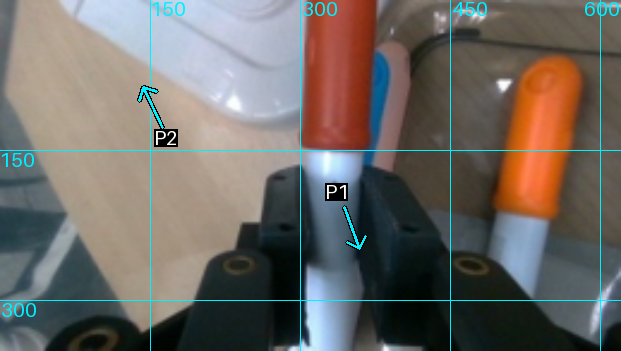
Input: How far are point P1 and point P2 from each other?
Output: Straight line: 141 mm.
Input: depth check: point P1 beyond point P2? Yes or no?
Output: no
